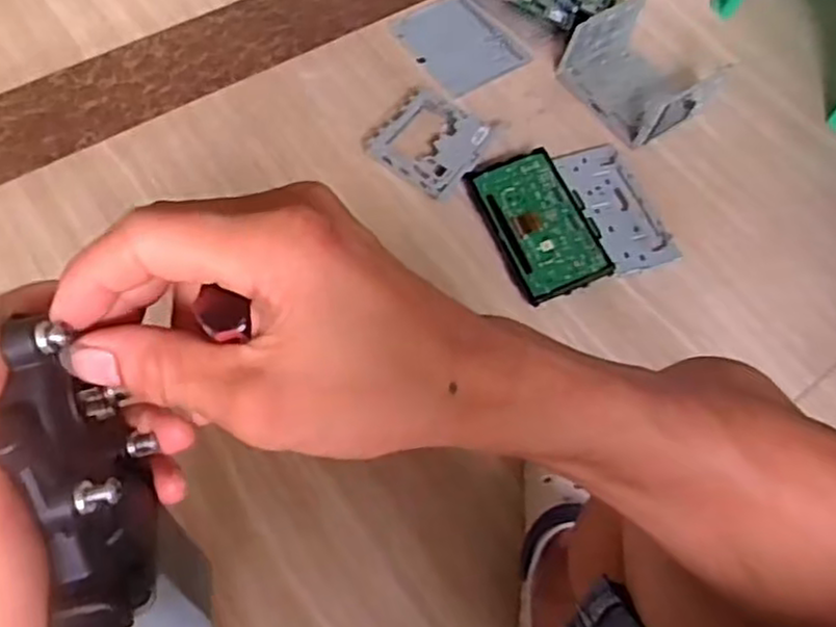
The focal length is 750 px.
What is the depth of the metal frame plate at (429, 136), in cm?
103.3
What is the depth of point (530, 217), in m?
0.969
